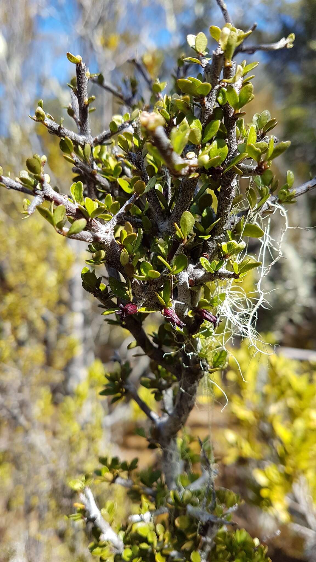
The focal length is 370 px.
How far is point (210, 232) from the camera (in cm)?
17.1
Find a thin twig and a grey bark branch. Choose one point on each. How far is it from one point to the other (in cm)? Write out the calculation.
Thin twig: at (100, 520), depth: about 22.4 cm
Grey bark branch: at (82, 100), depth: about 17.6 cm
Gap across the image: about 22.9 cm
Depth gap = 22.4 - 17.6 = 4.8 cm
Distance = sqrt(gap across the image^2 + depth gap^2) = sqrt(22.9^2 + 4.8^2) = 23.4 cm
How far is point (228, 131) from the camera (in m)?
0.151
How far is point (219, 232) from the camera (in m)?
0.169
